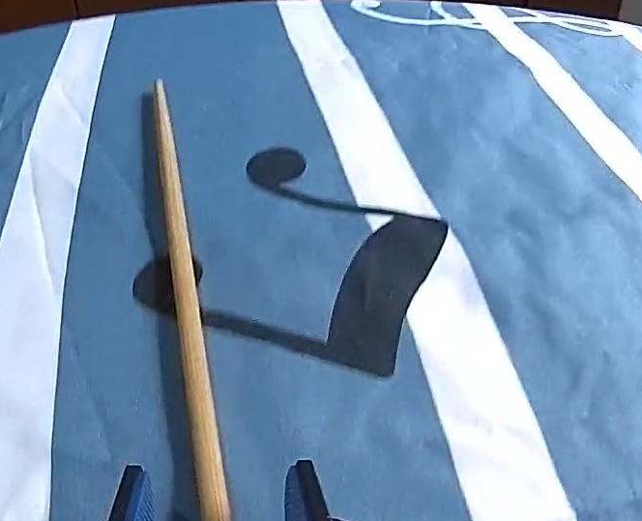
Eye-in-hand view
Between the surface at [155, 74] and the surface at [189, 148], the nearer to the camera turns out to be the surface at [189, 148].
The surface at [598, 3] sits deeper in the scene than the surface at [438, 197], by 130.4 cm.
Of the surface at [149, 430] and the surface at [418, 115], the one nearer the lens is the surface at [149, 430].
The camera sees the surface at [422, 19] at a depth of 35.3 cm.
